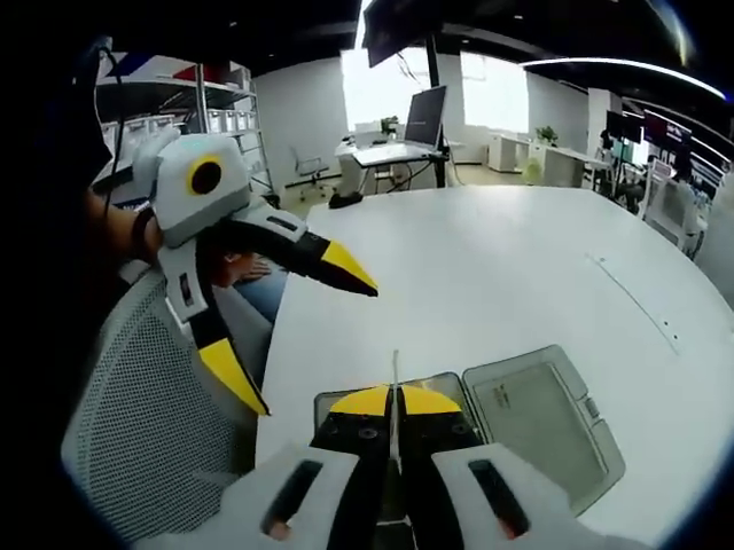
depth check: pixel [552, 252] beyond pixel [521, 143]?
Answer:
no
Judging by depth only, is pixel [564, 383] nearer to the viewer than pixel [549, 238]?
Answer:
yes
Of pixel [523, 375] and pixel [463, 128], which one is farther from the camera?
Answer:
pixel [463, 128]
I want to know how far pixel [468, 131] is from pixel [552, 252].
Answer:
4627 mm
